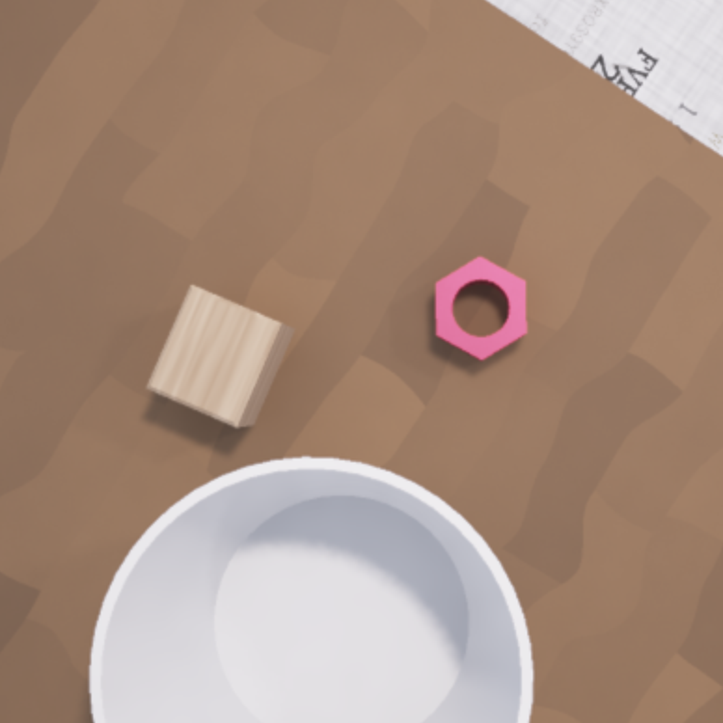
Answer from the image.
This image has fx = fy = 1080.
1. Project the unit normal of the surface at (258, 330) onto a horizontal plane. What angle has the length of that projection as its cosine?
Approximately 89°.
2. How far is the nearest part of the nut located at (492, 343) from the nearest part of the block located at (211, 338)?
Approximately 4.3 centimeters.
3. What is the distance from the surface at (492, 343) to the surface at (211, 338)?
Approximately 7.9 centimeters.
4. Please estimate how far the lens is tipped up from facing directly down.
Approximately 6°.
